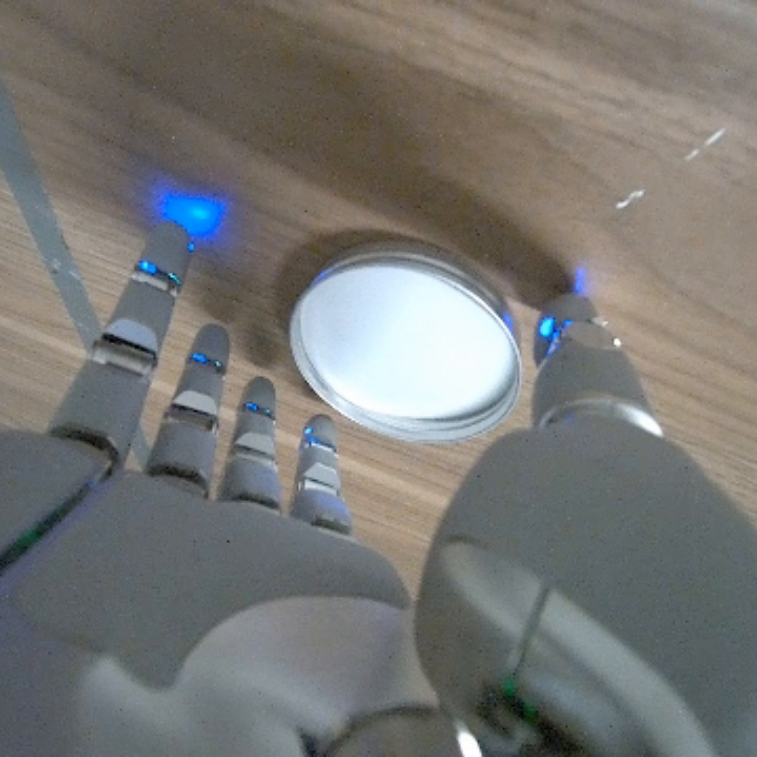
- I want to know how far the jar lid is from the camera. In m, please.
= 0.162
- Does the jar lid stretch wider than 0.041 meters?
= yes
